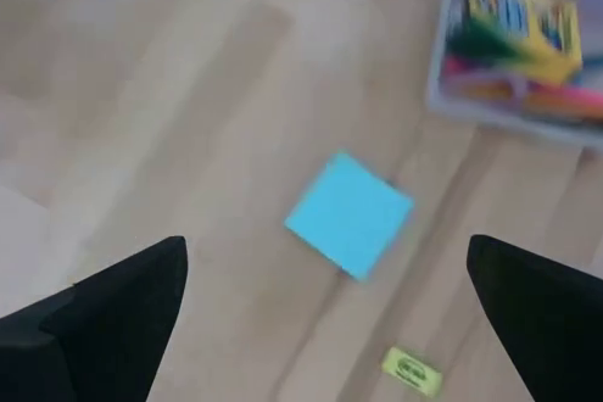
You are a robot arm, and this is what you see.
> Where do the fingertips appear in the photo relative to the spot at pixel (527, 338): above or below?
Above.
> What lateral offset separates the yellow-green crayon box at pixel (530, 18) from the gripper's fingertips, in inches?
Right 7.4 in.
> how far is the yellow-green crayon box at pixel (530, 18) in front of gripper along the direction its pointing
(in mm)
260 mm.
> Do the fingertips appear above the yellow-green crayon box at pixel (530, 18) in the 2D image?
No.
